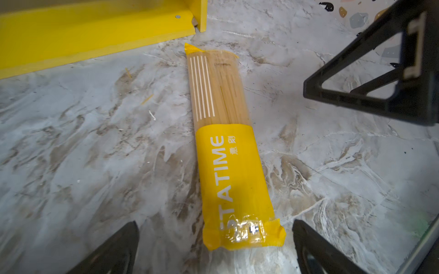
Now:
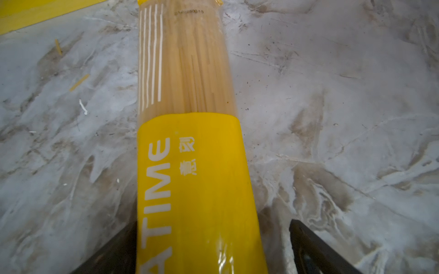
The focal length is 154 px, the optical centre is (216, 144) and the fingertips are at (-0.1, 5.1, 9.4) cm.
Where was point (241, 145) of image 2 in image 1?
[255, 142]
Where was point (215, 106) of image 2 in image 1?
[242, 120]
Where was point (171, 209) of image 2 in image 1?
[228, 169]
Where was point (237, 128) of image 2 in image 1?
[252, 133]
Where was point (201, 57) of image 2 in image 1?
[232, 93]
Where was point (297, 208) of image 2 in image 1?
[283, 178]
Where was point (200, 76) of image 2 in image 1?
[233, 103]
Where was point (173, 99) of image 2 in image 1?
[219, 115]
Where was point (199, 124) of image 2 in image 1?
[236, 130]
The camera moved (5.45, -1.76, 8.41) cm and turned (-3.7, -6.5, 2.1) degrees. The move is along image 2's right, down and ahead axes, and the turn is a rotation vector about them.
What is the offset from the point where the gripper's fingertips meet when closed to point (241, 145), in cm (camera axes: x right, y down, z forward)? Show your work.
Same point in image 1: (255, 142)
Lens distortion: small
Without the rotation = (255, 142) rotated by (3.7, 6.5, -2.1) degrees = (274, 130)
Disparity in x = 274 − 241 = 33 px
Pixels from centre = 274 − 216 = 58 px
Depth = (focal length × move right − pixels from centre × move ahead) ÷ disparity = (154 × 5.45 − 58 × 8.41) ÷ 33 = (839.3 − 487.78) ÷ 33 = 351.52 ÷ 33 = 10.7 cm
Right of the camera = (x − centre x) × depth ÷ focal length = (241 − 216) × 10.7 ÷ 154 = 1.7 cm
Down from the camera = (y − centre y) × depth ÷ focal length = (145 − 144) × 10.7 ÷ 154 = 0.1 cm
Offset = (right, down, depth) − fingertips = (1.7, 0.1, 10.7) − (-0.1, 5.1, 9.4) = (1.8, -5.0, 1.3) cm
Would the fingertips close on that exact spot? no
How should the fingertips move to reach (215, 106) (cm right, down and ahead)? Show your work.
Same point in image 1: (242, 120)
Lens distortion: small
Without the rotation = (242, 120) rotated by (3.7, 6.5, -2.1) degrees = (260, 108)
Disparity in x = 260 − 215 = 45 px
Pixels from centre = 260 − 216 = 44 px
Depth = (focal length × move right − pixels from centre × move ahead) ÷ disparity = (154 × 5.45 − 44 × 8.41) ÷ 45 = (839.3 − 370.04) ÷ 45 = 469.26 ÷ 45 = 10.4 cm
Right of the camera ≈ -0.1 cm
Down from the camera ≈ -2.4 cm
Offset = (right, down, depth) − fingertips = (-0.1, -2.4, 10.4) − (-0.1, 5.1, 9.4) = (0.0, -7.5, 1.0) cm
Would the fingertips close on that exact spot? no
